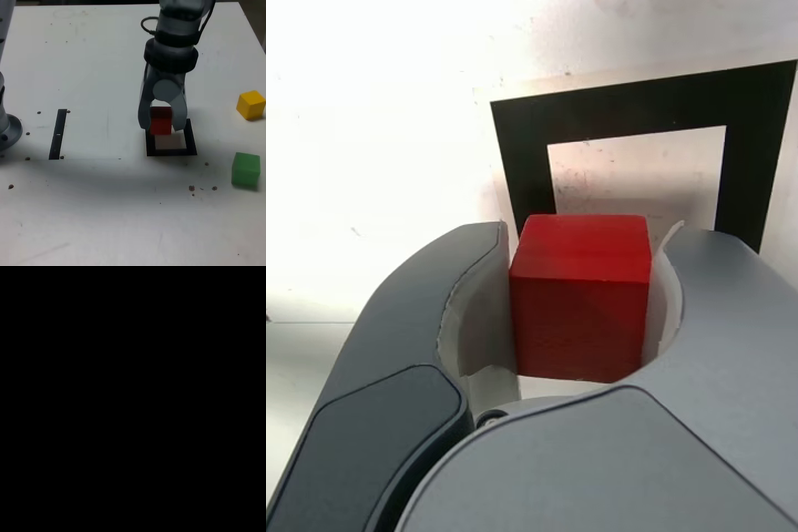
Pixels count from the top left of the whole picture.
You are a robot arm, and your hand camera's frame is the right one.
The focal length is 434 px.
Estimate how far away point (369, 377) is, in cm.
7.4
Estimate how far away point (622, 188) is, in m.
0.17
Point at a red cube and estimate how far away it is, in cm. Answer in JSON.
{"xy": [581, 293], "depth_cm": 11.1}
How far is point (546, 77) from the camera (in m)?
0.14
